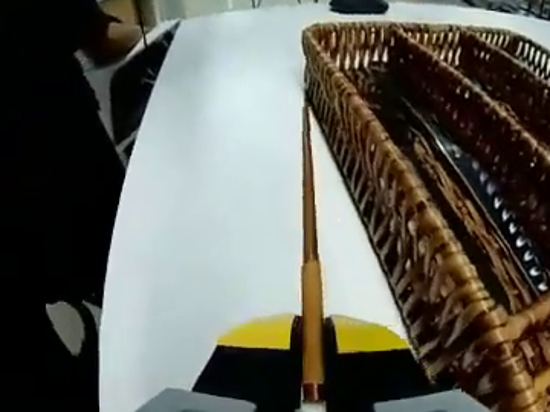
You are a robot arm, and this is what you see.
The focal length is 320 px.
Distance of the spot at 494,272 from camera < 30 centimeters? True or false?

true

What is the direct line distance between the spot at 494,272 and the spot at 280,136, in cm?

15.4 centimeters

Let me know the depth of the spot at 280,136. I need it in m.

0.213 meters

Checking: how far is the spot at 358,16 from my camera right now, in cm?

43.1 centimeters

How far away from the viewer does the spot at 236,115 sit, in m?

0.238 meters

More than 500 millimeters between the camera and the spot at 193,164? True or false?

false

